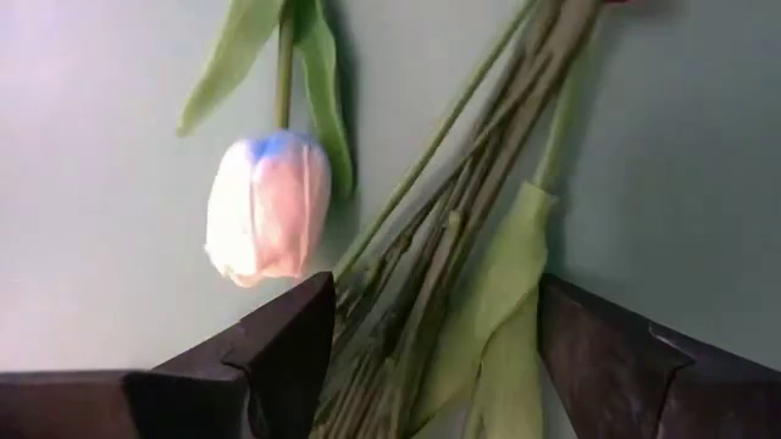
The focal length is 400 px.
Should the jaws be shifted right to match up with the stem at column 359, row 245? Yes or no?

no

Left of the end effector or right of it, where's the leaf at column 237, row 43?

left

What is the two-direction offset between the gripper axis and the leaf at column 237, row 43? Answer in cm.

5.7 centimeters left, then 6.6 centimeters up

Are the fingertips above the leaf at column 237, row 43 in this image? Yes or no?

no

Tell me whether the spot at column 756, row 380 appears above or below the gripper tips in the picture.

below

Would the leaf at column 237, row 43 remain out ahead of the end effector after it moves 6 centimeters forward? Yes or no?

no

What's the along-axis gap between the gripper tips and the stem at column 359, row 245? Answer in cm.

about 2.0 centimeters

